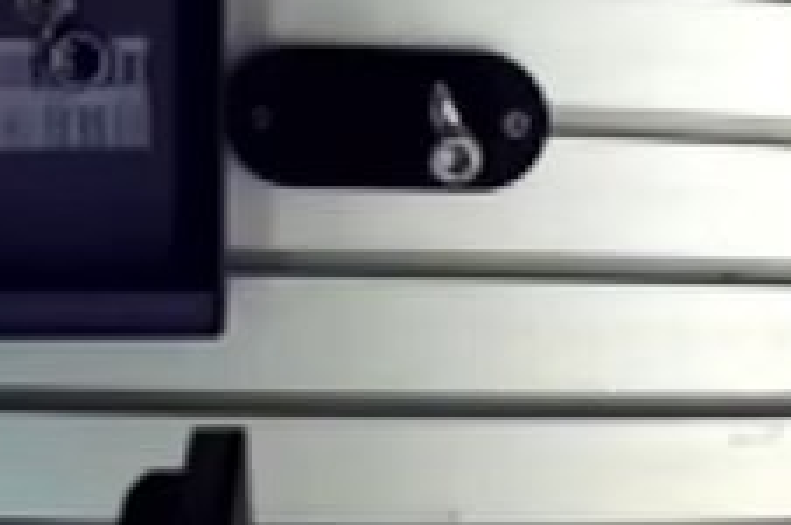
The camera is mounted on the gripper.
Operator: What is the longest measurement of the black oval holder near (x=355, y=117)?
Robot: Approximately 10.3 centimeters.
